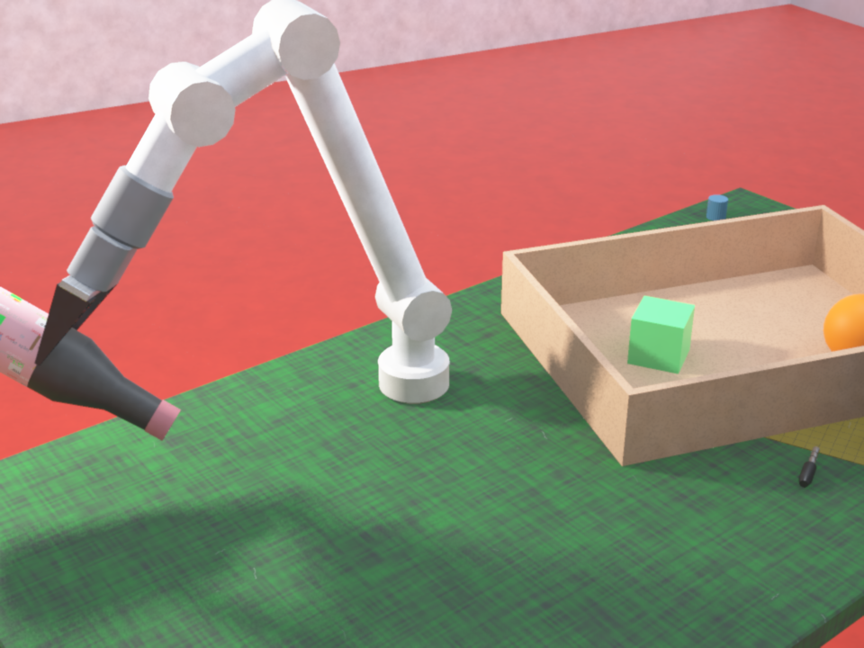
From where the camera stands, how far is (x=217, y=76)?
92.8 cm

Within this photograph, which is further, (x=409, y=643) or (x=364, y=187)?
(x=364, y=187)

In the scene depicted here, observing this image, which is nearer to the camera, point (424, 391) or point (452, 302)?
point (424, 391)

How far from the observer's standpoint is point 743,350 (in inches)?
48.34

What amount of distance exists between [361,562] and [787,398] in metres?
0.42

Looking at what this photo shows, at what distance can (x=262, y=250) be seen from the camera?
2.90 m

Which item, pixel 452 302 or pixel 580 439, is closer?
pixel 580 439

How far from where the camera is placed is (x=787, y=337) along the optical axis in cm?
125.1

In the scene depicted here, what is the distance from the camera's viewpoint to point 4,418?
2255mm

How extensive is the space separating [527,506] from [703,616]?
0.596 ft

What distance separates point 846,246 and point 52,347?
2.861ft

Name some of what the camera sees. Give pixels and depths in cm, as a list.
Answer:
- bottle (74,370): 95.1 cm
- cap (716,207): 151.3 cm

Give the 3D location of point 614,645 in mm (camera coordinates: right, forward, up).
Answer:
(133, 864, -235)

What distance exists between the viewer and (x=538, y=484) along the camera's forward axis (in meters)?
1.03

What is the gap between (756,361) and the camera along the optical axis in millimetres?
1209

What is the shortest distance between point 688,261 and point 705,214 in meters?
0.22

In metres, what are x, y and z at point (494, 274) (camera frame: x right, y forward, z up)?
(0.147, 2.788, 0.118)

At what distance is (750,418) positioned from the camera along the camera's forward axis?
1079mm
